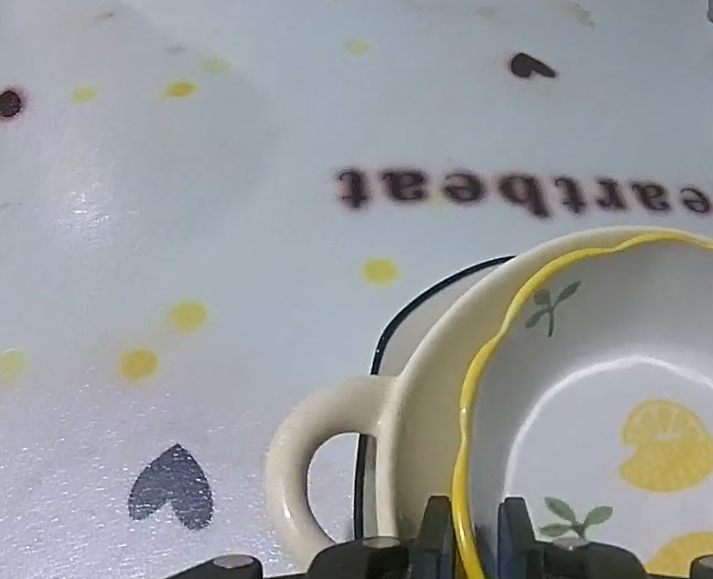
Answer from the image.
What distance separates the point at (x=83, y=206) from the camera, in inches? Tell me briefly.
The point at (x=83, y=206) appears at a camera distance of 11.1 in.
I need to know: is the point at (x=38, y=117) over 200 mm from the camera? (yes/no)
Yes.
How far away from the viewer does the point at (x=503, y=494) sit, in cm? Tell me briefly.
The point at (x=503, y=494) is at a depth of 17.9 cm.
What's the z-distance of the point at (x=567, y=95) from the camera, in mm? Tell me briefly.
The estimated depth of the point at (x=567, y=95) from the camera is 356 mm.
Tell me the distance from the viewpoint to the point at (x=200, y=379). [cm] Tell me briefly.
From the viewpoint of this photo, the point at (x=200, y=379) is 23.8 cm away.
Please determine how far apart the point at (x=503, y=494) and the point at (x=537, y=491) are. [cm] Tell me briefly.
The straight-line distance between the point at (x=503, y=494) and the point at (x=537, y=491) is 1.0 cm.
